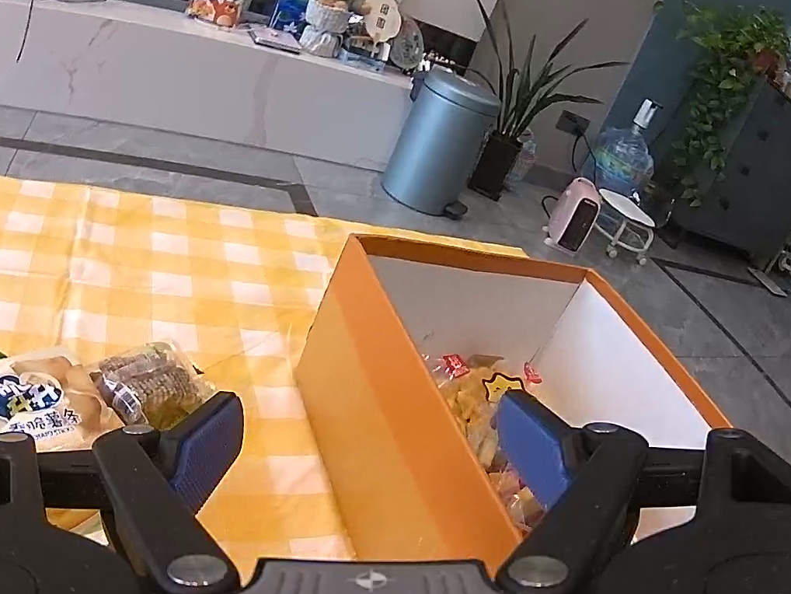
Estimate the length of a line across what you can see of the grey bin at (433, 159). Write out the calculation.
Real size ≈ 23.3 cm
Edge pixels: (402, 128), (476, 158)
Size in pixels = sqrt((476 - 402)^2 + (158 - 128)^2) = 80 px
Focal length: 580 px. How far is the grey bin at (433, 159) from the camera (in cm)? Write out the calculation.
Distance = focal length * real size / size in pixels = 580 * 23.3 / 80 = 168.9 cm
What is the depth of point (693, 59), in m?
2.19
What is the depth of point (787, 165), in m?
2.43
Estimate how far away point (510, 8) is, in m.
1.91
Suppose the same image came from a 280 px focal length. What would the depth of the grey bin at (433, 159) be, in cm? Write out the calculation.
Distance = focal length * real size / size in pixels = 280 * 23.3 / 80 = 81.5 cm
